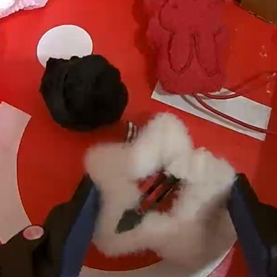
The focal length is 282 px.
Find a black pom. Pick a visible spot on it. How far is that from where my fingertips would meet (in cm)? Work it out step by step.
Where the fingertips would meet: pixel (166, 185), depth ≈ 12.9 cm
Black pom: pixel (83, 91), depth ≈ 11.2 cm
Ahead = object depth − fingertip depth = 11.2 − 12.9 = -1.7 cm
Right of the fingertips ≈ -3.4 cm
Down from the fingertips ≈ -4.4 cm
Total distance = √(ahead² + right² + down²) = √((-1.7)² + (-3.4)² + (-4.4)²) = 5.8 cm
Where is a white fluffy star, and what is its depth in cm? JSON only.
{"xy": [158, 156], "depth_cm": 11.6}
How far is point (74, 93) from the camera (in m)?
0.11
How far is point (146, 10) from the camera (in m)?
0.14
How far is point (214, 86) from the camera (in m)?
0.14
